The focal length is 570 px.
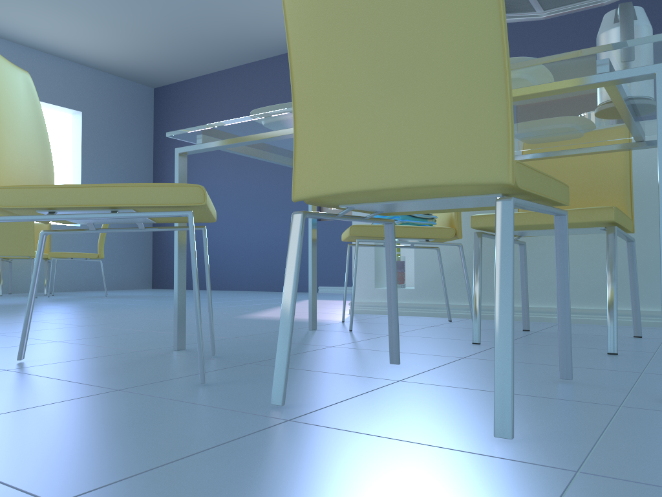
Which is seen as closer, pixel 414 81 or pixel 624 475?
pixel 624 475

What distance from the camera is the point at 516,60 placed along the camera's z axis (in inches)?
42.4

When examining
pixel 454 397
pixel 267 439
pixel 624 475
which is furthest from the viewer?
pixel 454 397

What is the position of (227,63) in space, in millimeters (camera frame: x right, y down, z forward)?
(-1140, -2036, 6301)

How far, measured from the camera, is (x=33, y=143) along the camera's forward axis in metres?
1.30

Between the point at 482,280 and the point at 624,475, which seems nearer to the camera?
the point at 624,475

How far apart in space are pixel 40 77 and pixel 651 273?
596cm

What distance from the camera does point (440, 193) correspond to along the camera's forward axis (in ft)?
2.81

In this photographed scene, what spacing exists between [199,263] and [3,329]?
4.51 meters

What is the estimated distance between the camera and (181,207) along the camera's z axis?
3.62 feet

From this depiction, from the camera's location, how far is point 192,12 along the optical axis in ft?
16.6

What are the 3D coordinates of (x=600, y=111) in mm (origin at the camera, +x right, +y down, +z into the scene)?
(620, -314, 1316)

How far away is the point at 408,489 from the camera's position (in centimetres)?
56

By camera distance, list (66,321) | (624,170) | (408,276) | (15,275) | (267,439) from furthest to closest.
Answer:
(15,275) → (408,276) → (66,321) → (624,170) → (267,439)

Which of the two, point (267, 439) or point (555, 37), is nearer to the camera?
point (267, 439)

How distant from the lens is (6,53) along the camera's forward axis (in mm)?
5661

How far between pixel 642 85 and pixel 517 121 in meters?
0.32

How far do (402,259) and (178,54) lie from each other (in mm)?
4347

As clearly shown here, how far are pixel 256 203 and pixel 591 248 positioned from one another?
14.2ft

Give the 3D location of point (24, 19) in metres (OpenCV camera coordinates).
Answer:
(-2.79, -2.08, 5.21)

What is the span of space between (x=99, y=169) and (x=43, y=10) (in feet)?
6.22

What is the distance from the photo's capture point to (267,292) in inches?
232

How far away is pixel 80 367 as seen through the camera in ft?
4.23
